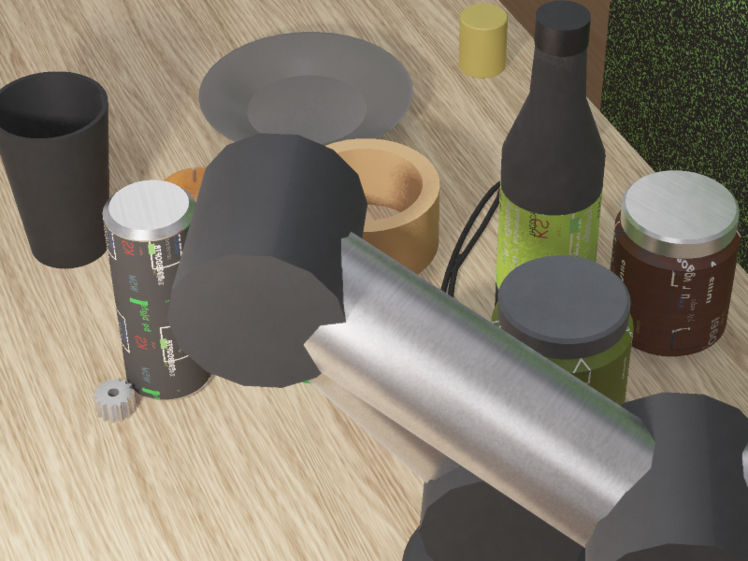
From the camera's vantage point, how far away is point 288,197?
2.499 ft

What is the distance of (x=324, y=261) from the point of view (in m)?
0.75

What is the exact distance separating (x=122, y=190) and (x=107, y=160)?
131 mm

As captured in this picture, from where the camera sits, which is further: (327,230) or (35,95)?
(35,95)

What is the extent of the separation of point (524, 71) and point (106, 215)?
44.1 centimetres

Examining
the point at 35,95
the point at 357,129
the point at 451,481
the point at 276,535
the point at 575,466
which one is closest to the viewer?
the point at 575,466

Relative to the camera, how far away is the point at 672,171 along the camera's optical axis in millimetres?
1065

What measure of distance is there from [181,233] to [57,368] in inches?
6.22

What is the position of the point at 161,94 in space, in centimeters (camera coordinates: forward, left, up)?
(129.7, 15.8, 13.8)

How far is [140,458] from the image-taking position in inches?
40.23

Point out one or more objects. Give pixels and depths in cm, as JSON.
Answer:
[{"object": "jar", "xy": [677, 260], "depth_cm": 102.7}, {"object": "cylinder", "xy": [482, 40], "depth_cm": 128.5}]

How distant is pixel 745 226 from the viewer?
66.78 inches

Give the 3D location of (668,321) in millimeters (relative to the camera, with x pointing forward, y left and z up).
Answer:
(1054, -177, -25)

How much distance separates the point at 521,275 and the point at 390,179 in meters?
0.26

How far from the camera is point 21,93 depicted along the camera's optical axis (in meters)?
1.12

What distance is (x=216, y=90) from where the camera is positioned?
127.3 centimetres

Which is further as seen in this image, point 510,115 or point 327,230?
point 510,115

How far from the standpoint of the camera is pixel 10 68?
1.32 m
